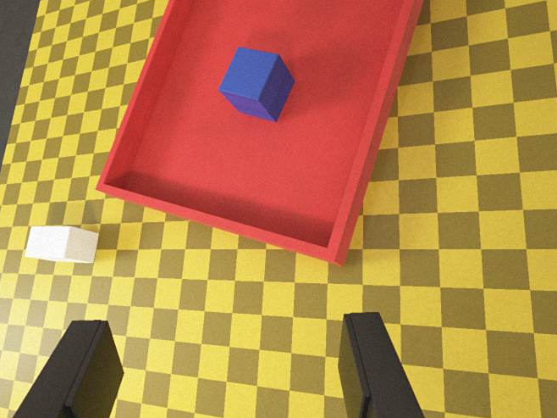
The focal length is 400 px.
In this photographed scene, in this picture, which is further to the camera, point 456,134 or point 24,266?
point 24,266

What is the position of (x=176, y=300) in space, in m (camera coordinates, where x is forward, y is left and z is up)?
(0.354, 0.091, -0.082)

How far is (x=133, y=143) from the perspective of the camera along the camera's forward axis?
40.4cm

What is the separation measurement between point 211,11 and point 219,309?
307 millimetres

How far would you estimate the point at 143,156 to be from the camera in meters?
0.408

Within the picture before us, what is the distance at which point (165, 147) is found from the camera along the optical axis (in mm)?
400

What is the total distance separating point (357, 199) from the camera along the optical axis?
0.300m

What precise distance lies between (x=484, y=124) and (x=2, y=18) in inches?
107.04

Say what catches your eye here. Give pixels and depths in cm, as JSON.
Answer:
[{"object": "block", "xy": [62, 244], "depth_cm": 37.2}, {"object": "cube", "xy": [257, 83], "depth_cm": 32.7}, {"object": "tray", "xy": [254, 154], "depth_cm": 36.0}]

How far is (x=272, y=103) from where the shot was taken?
1.128 ft

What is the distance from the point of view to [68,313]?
39.5 cm

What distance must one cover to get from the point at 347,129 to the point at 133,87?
0.254m

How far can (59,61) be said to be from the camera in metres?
0.505

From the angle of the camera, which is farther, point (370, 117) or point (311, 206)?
point (311, 206)

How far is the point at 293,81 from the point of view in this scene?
36.1 centimetres

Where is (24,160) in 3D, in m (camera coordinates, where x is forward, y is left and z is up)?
(0.481, 0.308, 0.058)

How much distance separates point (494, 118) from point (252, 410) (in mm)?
284
